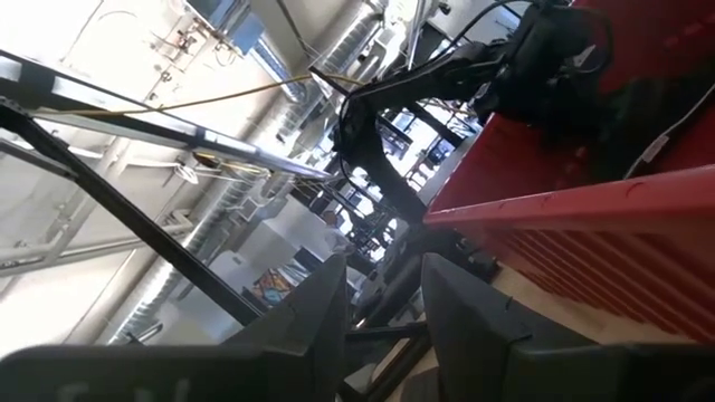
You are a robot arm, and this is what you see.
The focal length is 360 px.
Depth comparison of pixel (152, 17) and pixel (527, 144): the farther is pixel (152, 17).
The segment joining pixel (316, 321) and pixel (652, 128) has a length of 0.51 m.
The camera sees pixel (28, 77) at a depth of 1.37 m.
The estimated distance from pixel (28, 77) to pixel (152, 17) is 1.54 m.
